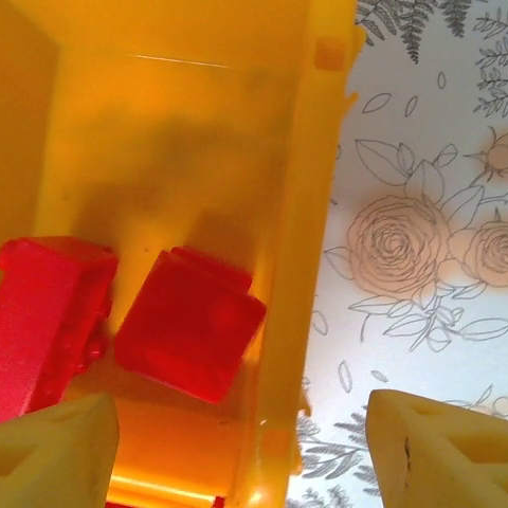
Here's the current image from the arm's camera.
What's the depth of the orange-yellow bin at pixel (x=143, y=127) in this frame?
[a] 34.6 centimeters
[b] 71.2 centimeters
[c] 8.2 centimeters
[d] 16.8 centimeters
d

What's the depth of the small red lego at pixel (x=47, y=311) in this frame?
[a] 21.4 centimeters
[b] 2.9 centimeters
[c] 5.7 centimeters
[d] 11.0 centimeters
d

Give the lateral move that would center the gripper on the small red lego at pixel (x=47, y=311).
[a] 5.2 centimeters to the left
[b] 5.2 centimeters to the right
a

